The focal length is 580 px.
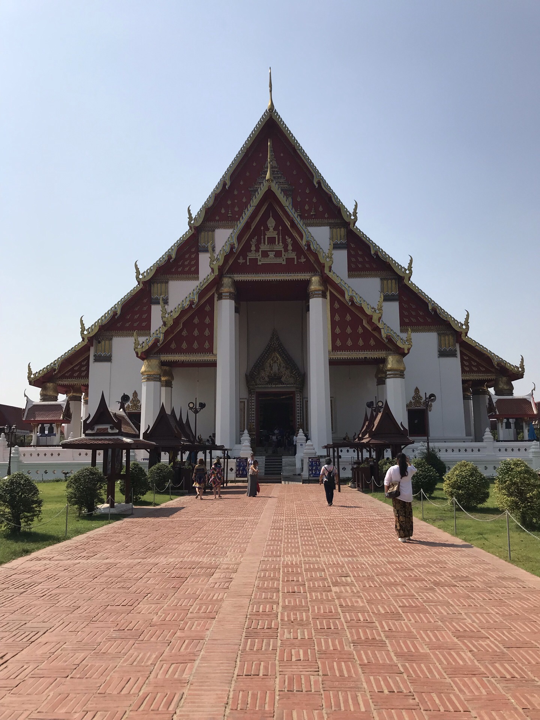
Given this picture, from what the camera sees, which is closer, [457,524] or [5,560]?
[5,560]

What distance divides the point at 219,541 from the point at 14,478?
3.66 metres

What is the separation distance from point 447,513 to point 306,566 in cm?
582

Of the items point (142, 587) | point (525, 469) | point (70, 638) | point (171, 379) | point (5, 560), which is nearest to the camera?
point (70, 638)

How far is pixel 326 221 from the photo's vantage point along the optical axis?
95.3 ft

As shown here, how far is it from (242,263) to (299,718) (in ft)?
73.0

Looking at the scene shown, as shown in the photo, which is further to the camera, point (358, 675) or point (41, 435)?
point (41, 435)

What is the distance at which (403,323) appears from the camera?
27.7m

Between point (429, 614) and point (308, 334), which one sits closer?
point (429, 614)

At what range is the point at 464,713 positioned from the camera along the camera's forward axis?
3379mm

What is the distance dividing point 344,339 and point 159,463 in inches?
403

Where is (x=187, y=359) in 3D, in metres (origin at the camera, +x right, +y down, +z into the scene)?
(-3.43, -0.04, 24.19)

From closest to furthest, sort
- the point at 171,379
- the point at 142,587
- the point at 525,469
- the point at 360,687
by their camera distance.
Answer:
the point at 360,687, the point at 142,587, the point at 525,469, the point at 171,379

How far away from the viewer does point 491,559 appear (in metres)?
7.67

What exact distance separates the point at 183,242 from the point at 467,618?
2535 centimetres

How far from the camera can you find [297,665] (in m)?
4.05

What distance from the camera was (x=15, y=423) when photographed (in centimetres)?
4769

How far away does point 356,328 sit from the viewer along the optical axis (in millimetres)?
24281

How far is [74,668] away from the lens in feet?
13.1

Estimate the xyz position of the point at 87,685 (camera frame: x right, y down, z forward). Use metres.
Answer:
(-1.17, 2.09, 3.72)

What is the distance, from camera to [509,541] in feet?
25.8

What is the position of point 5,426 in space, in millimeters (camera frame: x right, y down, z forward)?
(-18138, 4570, 39875)

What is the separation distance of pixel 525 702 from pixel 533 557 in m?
4.69
